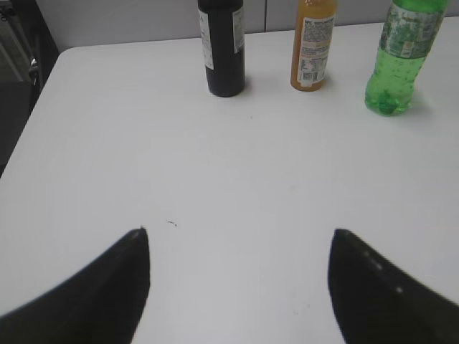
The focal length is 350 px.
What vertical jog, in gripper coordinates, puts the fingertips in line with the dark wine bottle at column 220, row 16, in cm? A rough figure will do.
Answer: 9 centimetres up
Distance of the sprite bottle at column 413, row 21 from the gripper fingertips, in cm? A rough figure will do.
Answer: 37 centimetres
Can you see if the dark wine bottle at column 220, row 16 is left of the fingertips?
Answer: Yes
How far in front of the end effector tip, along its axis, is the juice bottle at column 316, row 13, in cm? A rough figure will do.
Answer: 38 centimetres
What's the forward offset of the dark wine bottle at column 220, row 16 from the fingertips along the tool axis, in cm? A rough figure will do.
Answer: 38 centimetres
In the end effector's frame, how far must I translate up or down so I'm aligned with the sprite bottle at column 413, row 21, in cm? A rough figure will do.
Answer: 8 centimetres up
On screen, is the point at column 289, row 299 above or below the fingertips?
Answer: Below
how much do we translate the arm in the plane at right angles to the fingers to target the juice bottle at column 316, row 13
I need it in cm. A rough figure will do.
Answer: 10 centimetres to the right and 9 centimetres up
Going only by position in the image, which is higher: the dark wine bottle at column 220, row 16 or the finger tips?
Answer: The dark wine bottle at column 220, row 16
